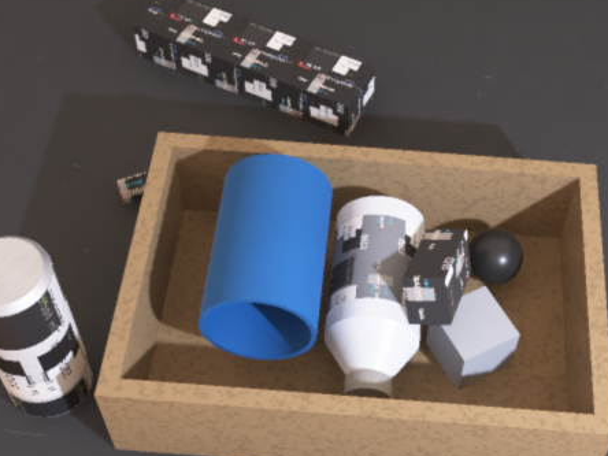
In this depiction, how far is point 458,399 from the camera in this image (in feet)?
2.234

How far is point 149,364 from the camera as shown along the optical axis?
696 millimetres

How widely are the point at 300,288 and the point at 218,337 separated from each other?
69mm

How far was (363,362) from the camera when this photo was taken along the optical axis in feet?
2.123

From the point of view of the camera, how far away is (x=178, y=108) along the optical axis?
2.745 feet

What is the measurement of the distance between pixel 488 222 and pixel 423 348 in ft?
0.360

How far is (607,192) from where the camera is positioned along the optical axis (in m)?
0.783

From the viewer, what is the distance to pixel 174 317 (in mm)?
722

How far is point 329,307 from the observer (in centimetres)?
67.5

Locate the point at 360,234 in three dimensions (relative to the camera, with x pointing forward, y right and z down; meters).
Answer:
(0.687, 0.037, 0.005)

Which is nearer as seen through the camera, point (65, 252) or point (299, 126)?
point (65, 252)

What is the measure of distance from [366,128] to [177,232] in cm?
17.5

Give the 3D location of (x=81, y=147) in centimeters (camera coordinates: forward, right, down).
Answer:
(81.5, -17.0, -6.2)

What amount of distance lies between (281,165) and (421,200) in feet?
0.400

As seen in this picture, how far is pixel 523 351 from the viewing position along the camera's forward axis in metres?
0.701
